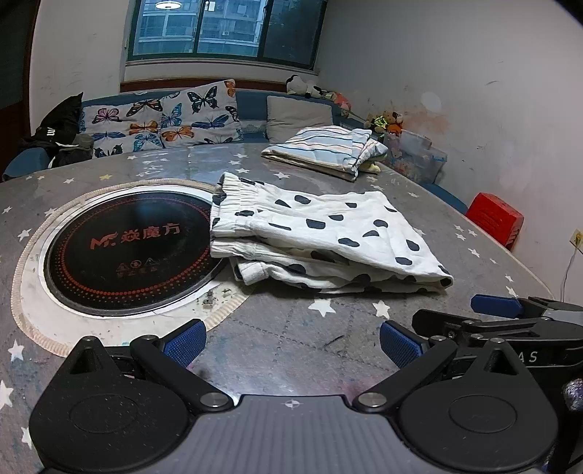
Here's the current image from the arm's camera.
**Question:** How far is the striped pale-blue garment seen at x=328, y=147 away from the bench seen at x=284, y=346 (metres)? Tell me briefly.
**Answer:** It comes to 0.442 metres.

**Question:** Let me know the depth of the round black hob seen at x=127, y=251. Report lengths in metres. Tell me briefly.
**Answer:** That's 0.249 metres.

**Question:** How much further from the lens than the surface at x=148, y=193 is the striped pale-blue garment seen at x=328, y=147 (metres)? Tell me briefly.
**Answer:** About 0.166 metres.

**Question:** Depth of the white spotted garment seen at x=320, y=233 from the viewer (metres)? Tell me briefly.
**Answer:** That's 0.248 metres.

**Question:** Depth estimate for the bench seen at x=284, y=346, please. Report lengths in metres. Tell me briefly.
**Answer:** About 0.195 metres.

